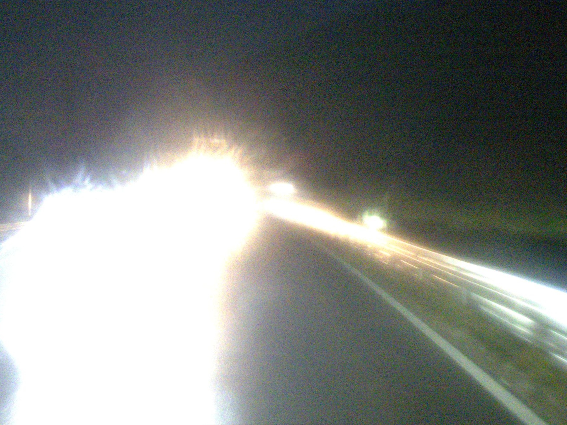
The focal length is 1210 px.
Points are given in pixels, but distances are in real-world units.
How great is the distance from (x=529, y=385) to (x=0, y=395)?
13.5ft

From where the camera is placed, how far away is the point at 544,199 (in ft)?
85.7

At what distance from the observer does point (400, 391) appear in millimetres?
9567

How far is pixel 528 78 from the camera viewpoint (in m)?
32.1

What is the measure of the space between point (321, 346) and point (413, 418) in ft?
13.8

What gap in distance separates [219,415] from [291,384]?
1.40m

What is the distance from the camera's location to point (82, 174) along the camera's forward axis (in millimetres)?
47135

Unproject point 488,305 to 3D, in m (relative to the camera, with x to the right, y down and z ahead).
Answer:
(2.50, 1.13, 14.79)

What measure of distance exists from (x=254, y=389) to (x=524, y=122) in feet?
70.1

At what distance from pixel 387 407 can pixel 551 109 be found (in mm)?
18871

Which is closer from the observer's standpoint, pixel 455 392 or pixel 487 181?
pixel 455 392

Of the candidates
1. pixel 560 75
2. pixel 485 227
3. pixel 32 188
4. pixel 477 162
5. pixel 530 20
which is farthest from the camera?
pixel 530 20

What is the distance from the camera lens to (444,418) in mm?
8402

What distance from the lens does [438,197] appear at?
4101cm

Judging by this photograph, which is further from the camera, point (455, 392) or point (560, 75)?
point (560, 75)

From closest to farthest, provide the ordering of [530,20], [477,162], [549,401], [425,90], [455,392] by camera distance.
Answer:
1. [549,401]
2. [455,392]
3. [477,162]
4. [530,20]
5. [425,90]

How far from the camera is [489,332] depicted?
1285cm

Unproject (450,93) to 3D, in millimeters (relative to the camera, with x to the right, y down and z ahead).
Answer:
(7842, -5532, 56784)

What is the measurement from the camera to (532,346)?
11.3m

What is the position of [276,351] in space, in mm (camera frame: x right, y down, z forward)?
(-69, 1358, 11987)

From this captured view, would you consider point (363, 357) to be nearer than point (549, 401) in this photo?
No

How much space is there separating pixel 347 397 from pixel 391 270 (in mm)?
13263

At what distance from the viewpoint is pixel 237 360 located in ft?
37.3
